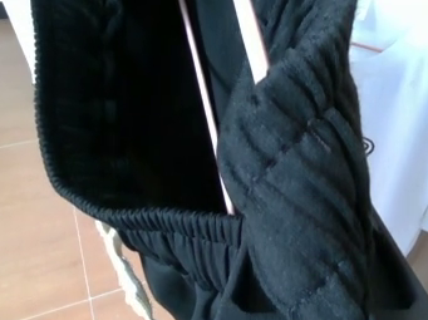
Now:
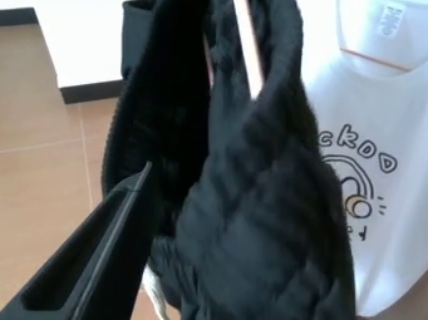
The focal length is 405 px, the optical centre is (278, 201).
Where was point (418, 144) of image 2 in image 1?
[395, 126]
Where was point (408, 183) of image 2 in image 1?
[387, 166]
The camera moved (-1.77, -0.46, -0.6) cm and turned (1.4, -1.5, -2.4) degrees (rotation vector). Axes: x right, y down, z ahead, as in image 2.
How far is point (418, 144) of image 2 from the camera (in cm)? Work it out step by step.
Same point in image 1: (395, 126)
Lens distortion: small
Corrected for the turn = (395, 126) rotated by (-1.4, 1.5, 2.4) degrees = (409, 141)
Disparity in x = 409 - 418 = -9 px, too small to triangulate
Depth ~ 64.8 cm
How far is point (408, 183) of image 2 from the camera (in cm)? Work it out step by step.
Same point in image 1: (387, 166)
Lens distortion: small
Corrected for the turn = (387, 166) rotated by (-1.4, 1.5, 2.4) degrees = (399, 181)
Disparity in x = 399 - 408 = -9 px, too small to triangulate
Depth ~ 70.0 cm
